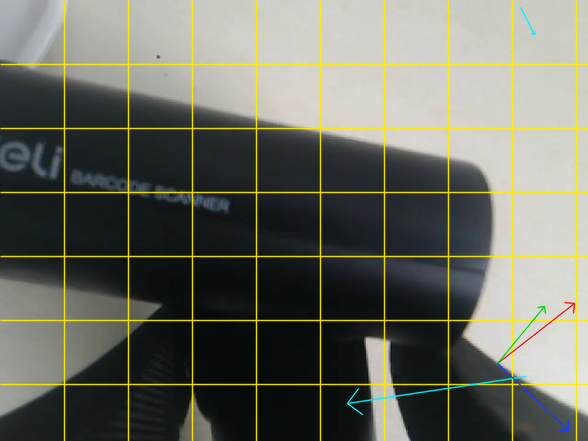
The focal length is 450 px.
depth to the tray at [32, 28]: 18cm.
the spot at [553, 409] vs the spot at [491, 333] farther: The spot at [491, 333].
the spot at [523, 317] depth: 19cm.
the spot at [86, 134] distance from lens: 7cm.
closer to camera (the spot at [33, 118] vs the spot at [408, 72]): The spot at [33, 118].
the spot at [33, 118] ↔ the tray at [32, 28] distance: 14cm.
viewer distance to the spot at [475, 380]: 8cm.
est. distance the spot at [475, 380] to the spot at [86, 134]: 8cm.
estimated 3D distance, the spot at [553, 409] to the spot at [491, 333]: 13cm.
